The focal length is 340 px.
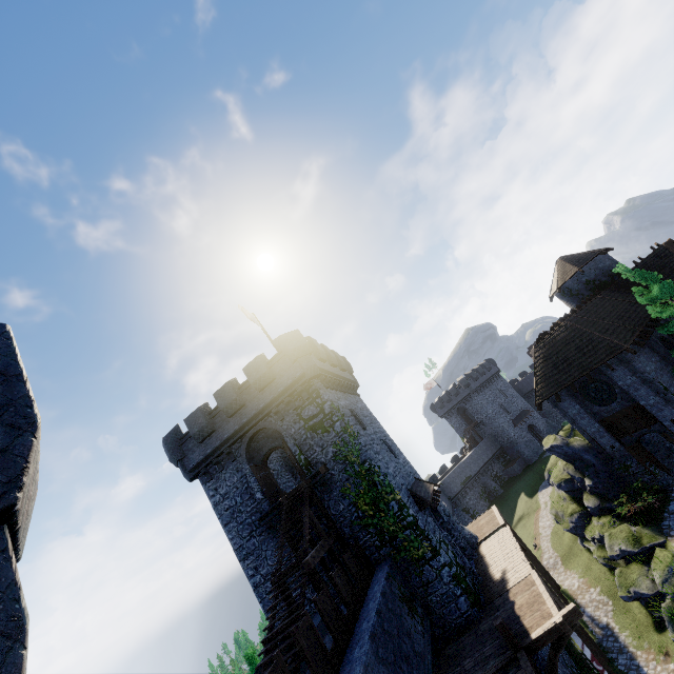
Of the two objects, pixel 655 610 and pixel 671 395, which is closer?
pixel 655 610

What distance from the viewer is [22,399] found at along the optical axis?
9.30ft

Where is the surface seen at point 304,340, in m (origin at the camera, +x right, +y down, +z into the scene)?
(-1.99, 0.23, 20.88)

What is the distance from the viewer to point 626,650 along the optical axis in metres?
16.5

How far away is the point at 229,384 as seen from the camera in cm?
2089

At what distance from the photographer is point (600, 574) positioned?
827 inches

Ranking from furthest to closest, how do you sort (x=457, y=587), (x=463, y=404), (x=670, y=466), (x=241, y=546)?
(x=463, y=404), (x=670, y=466), (x=241, y=546), (x=457, y=587)

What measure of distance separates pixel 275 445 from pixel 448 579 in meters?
11.2

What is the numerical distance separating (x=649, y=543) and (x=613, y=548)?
6.37 ft

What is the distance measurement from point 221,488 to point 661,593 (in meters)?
23.2

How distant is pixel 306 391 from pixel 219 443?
6339mm

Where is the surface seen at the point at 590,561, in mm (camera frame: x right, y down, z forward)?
(17086, 15168, 22734)

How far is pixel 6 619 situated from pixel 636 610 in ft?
87.4

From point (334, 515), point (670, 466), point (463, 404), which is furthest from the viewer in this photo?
point (463, 404)

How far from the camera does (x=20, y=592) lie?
2.28m

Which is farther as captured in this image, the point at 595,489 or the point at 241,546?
the point at 595,489

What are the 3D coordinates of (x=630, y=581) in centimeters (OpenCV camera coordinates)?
(1504, 1256, 1728)

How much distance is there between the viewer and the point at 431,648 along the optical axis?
1356cm

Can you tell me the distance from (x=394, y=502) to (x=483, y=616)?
5.79 m

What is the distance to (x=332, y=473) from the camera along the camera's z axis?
738 inches

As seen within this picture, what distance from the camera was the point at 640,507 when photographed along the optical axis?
18.8 m

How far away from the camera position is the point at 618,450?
21.5 m
